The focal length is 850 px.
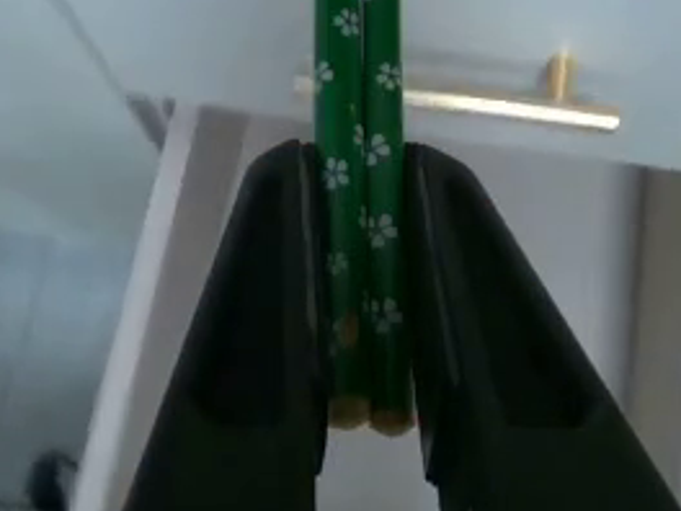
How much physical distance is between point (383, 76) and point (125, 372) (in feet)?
1.393

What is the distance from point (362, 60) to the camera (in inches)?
4.97

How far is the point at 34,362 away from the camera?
1.087 meters

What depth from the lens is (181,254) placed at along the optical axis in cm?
55.9

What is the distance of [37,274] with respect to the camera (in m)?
1.111

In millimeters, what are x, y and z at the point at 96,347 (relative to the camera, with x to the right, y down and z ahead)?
(-317, 117, 1088)

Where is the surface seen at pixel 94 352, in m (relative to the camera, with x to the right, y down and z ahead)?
(-0.320, 0.124, 1.088)

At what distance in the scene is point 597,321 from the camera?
0.674 m

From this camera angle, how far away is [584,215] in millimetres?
699

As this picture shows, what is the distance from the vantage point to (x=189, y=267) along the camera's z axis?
1.863 feet

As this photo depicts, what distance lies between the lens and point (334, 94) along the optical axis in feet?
0.400

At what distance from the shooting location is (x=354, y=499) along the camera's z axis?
61.6 cm

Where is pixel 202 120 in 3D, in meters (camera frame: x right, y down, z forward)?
(-0.095, -0.093, 0.568)
